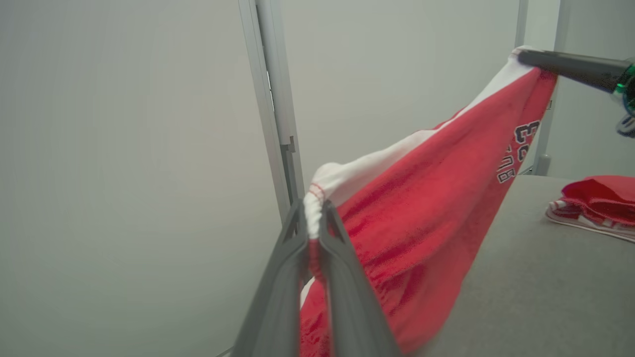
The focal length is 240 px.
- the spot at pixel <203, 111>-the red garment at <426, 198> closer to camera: red garment at <426, 198>
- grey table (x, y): <536, 277>
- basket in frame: no
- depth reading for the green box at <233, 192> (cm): not in view
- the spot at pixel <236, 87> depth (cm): 41.1
